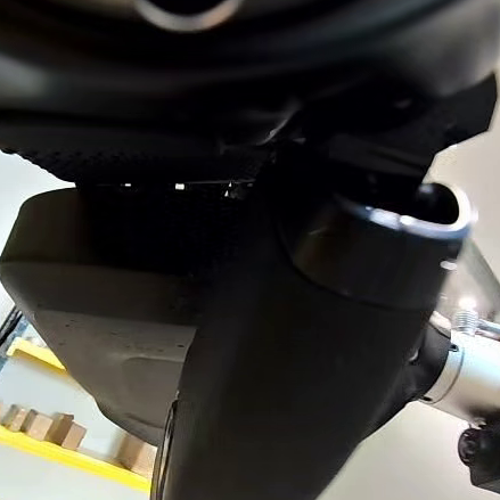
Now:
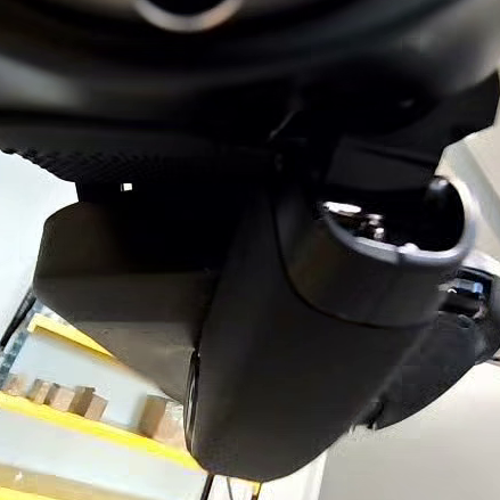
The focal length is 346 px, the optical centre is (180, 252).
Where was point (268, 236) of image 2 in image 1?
on the gripper
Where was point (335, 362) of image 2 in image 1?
on the gripper
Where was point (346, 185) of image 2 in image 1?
on the gripper
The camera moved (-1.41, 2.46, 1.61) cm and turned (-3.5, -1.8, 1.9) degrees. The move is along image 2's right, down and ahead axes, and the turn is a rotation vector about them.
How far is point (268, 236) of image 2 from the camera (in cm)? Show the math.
In image 1: it moves with the camera, so can't triangulate
Depth: about 6.4 cm
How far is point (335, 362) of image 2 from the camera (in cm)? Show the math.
In image 1: it moves with the camera, so can't triangulate
Depth: about 7.2 cm
